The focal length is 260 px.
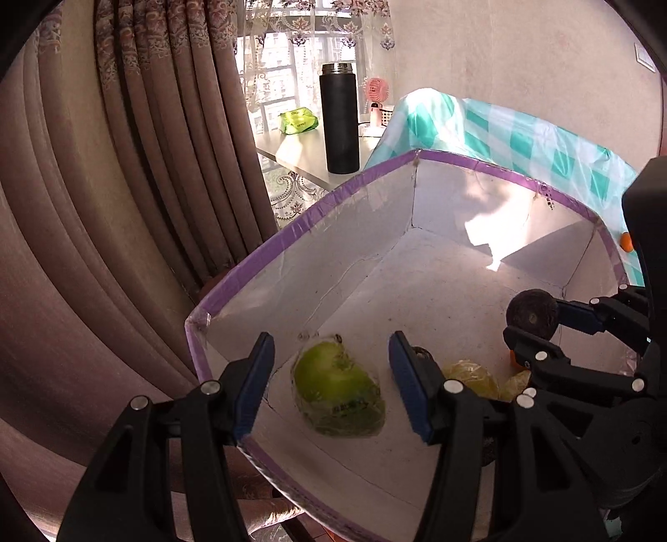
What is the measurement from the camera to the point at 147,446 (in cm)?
4.3

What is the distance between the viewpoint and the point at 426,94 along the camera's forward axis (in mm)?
284

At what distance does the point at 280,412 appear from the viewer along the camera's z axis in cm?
19.1

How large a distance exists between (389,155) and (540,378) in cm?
27.0

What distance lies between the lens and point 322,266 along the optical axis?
22.6 cm

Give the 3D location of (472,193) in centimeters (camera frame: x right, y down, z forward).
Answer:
(16.9, -9.7, 26.7)

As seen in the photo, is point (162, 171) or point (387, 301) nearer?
point (387, 301)

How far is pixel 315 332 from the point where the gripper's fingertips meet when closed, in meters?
0.121

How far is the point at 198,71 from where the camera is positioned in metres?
0.401

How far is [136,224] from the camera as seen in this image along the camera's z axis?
474mm

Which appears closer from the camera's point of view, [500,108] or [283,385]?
[283,385]

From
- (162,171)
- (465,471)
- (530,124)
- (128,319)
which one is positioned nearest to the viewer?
(465,471)

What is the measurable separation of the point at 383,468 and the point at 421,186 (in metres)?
0.306

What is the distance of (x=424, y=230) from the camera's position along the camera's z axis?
33.9 cm

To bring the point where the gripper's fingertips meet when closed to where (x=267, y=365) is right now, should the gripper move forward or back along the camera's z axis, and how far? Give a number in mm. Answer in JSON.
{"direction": "back", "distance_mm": 26}

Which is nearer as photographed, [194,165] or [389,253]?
[389,253]

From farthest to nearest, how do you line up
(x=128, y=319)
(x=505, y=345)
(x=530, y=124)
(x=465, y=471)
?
(x=530, y=124) > (x=128, y=319) > (x=505, y=345) > (x=465, y=471)

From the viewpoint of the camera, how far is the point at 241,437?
0.210ft

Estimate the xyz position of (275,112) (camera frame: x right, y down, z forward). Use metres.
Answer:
(-0.269, -0.761, 1.020)

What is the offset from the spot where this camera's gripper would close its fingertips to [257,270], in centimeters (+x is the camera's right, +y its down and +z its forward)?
(-4.9, -3.7, 3.2)

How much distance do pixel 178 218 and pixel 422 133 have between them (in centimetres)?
63.3

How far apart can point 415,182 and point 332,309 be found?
188 mm

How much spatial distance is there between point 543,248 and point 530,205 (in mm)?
56

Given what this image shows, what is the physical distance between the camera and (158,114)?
0.424 meters

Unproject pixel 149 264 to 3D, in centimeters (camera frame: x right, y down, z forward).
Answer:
(-42.3, -2.1, 48.4)

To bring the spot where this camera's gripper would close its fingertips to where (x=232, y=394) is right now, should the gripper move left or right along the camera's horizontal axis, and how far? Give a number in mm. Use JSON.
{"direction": "left", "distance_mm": 33}

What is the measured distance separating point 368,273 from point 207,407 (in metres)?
0.246
